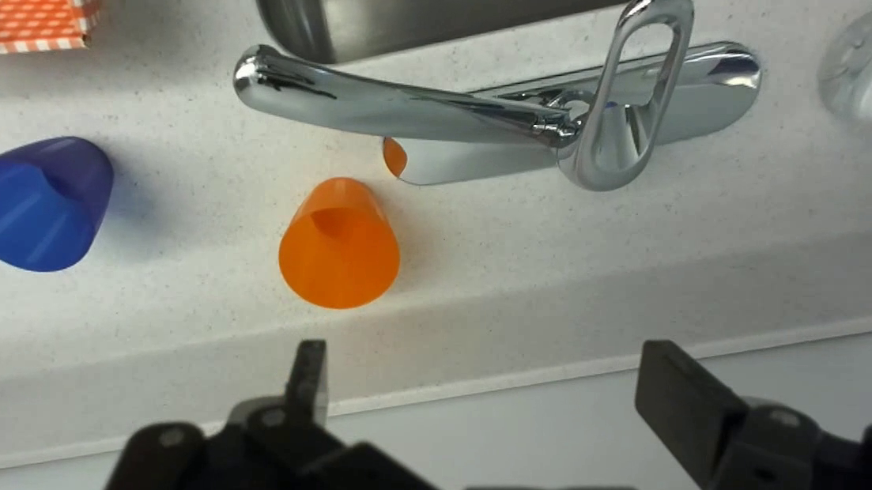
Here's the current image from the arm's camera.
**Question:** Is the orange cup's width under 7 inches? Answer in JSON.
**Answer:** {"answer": true}

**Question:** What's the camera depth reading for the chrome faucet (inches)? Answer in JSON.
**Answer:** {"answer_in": 12.3}

